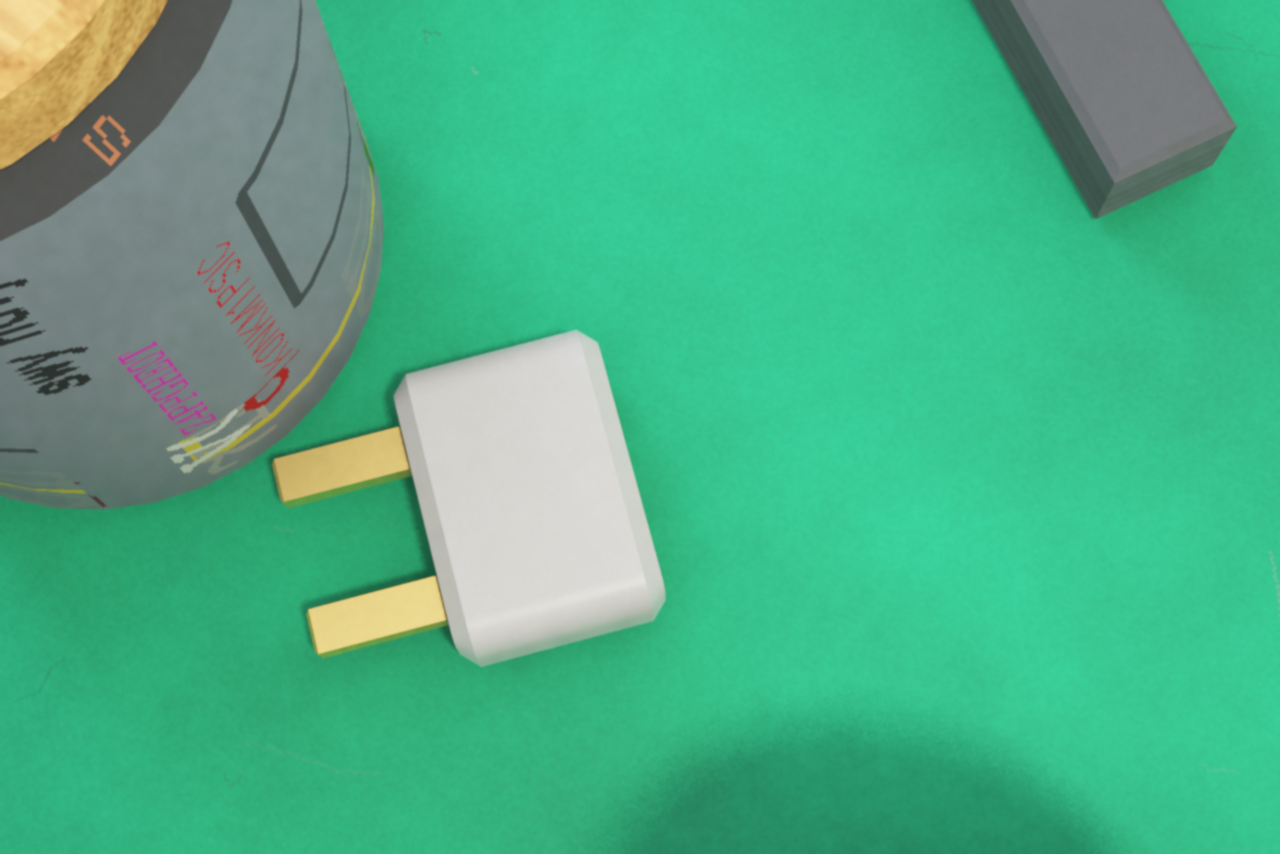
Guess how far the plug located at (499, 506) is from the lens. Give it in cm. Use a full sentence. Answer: Measured from the camera, the plug located at (499, 506) is 29.0 cm away.
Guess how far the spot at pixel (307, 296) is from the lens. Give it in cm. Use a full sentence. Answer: Measured from the camera, the spot at pixel (307, 296) is 27.6 cm away.
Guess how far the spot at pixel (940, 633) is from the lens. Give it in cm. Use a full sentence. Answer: Measured from the camera, the spot at pixel (940, 633) is 30.1 cm away.
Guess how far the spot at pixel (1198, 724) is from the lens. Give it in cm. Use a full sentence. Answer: Measured from the camera, the spot at pixel (1198, 724) is 29.7 cm away.
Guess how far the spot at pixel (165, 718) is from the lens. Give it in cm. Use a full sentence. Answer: Measured from the camera, the spot at pixel (165, 718) is 30.0 cm away.
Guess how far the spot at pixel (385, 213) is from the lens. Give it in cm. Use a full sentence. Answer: Measured from the camera, the spot at pixel (385, 213) is 31.9 cm away.
